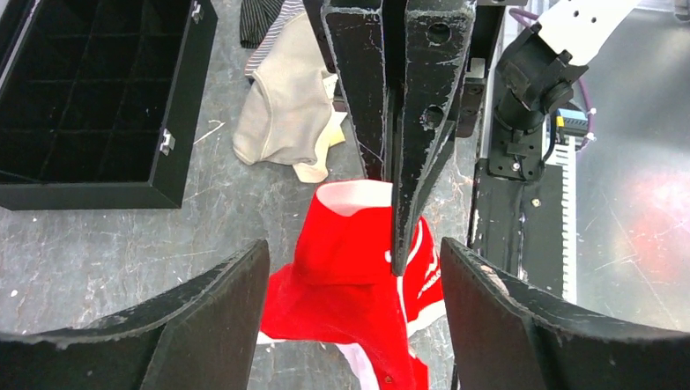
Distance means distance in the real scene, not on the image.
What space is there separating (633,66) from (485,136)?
26.9 cm

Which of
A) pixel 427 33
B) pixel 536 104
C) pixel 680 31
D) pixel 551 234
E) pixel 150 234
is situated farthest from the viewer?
pixel 680 31

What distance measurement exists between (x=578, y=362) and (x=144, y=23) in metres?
0.69

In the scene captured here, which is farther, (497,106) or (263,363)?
(497,106)

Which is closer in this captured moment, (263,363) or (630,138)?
(263,363)

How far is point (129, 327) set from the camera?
0.07 metres

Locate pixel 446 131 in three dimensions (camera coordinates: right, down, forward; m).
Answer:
(0.044, -0.028, 0.164)

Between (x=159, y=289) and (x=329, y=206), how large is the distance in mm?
415

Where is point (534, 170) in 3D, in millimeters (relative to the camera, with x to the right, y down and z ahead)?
(255, -33, 502)

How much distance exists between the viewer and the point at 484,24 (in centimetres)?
15.2

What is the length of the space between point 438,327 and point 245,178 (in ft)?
1.05

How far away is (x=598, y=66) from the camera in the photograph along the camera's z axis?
568 millimetres

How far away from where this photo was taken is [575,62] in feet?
1.29

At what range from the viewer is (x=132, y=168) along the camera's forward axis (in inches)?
19.51

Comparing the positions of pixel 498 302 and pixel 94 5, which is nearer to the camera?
pixel 498 302

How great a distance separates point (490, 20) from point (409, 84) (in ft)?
0.15

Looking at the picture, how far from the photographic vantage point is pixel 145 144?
0.51 metres

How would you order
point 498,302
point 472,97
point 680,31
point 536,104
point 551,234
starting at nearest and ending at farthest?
1. point 498,302
2. point 472,97
3. point 536,104
4. point 551,234
5. point 680,31

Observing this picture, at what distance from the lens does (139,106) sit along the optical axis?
532mm

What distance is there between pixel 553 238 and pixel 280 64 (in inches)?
16.63

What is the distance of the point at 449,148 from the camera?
20.2cm

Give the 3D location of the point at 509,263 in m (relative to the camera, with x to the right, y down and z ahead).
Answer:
(0.205, 0.085, 0.465)

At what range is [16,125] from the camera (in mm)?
518
